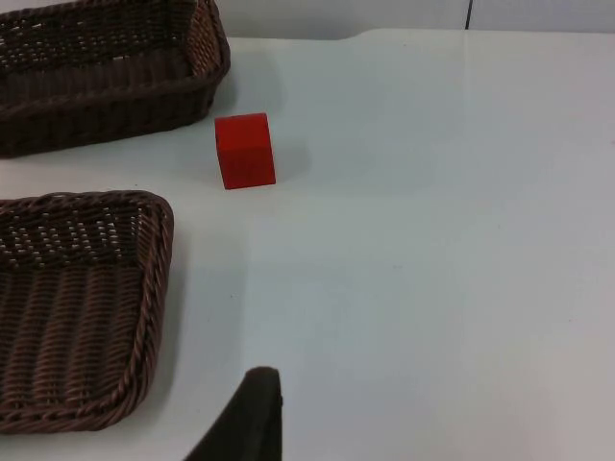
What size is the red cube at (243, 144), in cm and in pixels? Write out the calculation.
Actual size ≈ 6.6 cm
Endpoints: (240, 116), (249, 186)
Size in pixels = √((249 - 240)² + (186 - 116)²) = 71 px
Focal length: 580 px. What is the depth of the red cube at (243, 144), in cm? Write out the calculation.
Depth = focal length × actual size / size in pixels = 580 × 6.6 / 71 = 53.9 cm
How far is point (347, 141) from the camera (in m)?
0.595
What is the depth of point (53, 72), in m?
0.671
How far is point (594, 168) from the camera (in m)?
0.552
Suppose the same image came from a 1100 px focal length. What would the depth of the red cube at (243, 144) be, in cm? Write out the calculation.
Depth = focal length × actual size / size in pixels = 1100 × 6.6 / 71 = 102.3 cm
